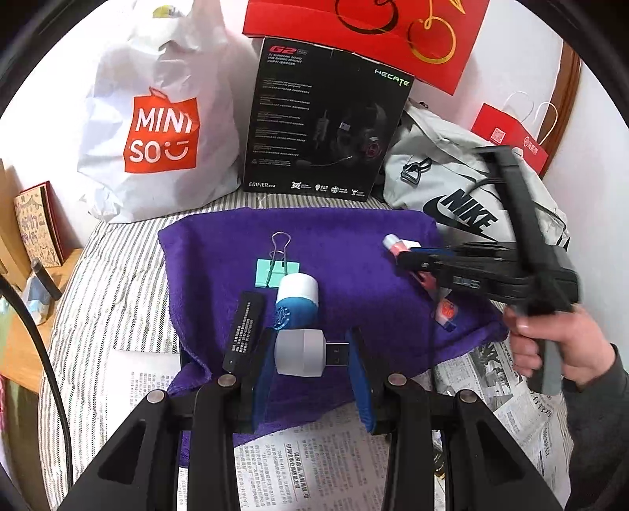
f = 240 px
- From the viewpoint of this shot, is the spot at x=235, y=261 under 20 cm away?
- no
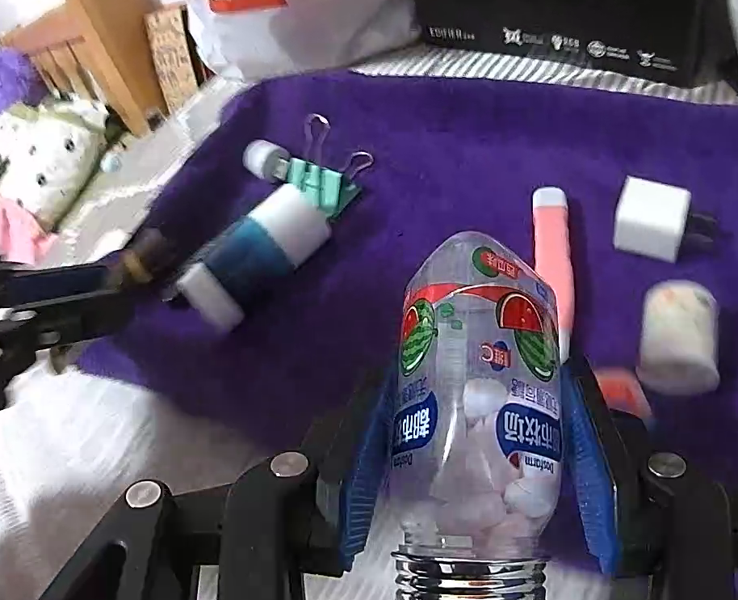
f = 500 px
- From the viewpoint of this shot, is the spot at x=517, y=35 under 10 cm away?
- no
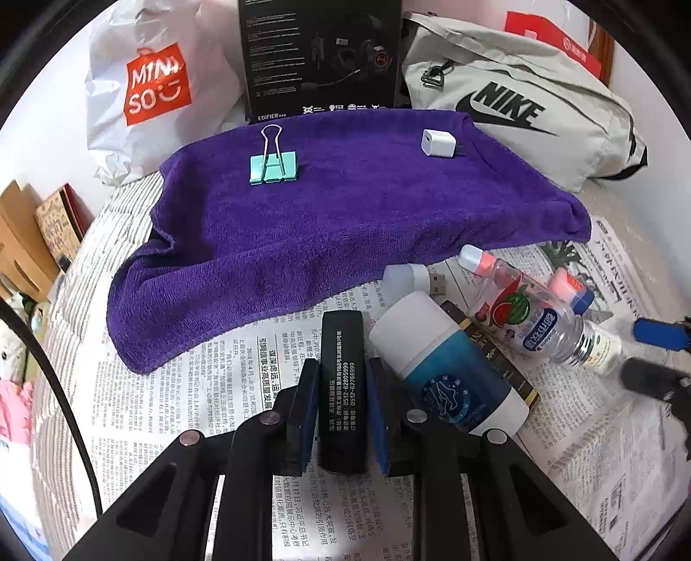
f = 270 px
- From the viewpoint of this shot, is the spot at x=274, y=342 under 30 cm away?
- yes
